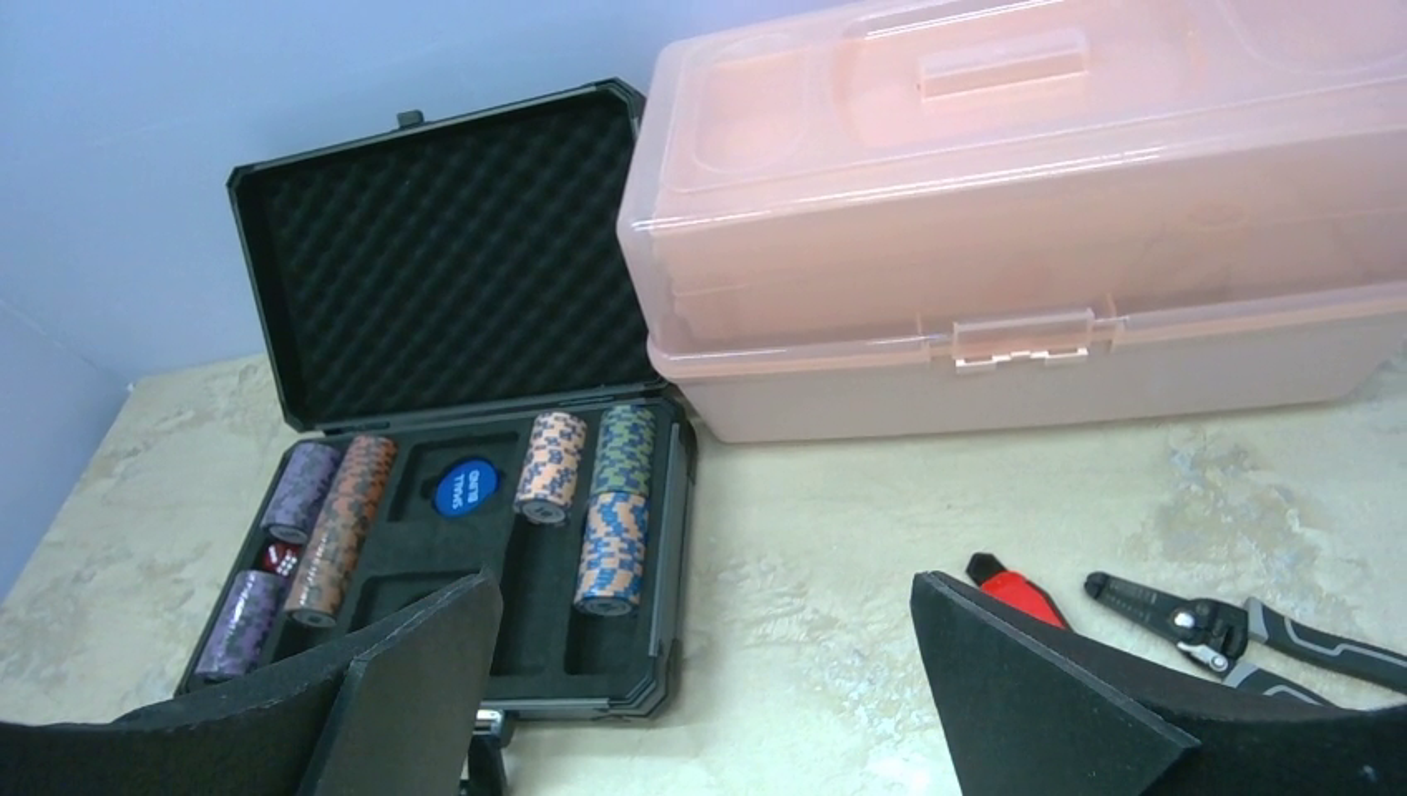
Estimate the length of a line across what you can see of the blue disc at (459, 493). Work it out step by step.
Physical span ≈ 4.8 cm
Edges: (440, 513), (488, 465)
Apparent span = √((488 - 440)² + (513 - 465)²) = 68 px
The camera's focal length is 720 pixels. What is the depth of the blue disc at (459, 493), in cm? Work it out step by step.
Depth = focal length × physical span / apparent span = 720 × 4.8 / 68 = 50.8 cm
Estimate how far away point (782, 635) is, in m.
0.445
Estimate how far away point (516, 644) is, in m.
0.451
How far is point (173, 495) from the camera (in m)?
0.661
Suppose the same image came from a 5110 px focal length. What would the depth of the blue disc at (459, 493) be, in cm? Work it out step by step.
Depth = focal length × physical span / apparent span = 5110 × 4.8 / 68 = 360.7 cm
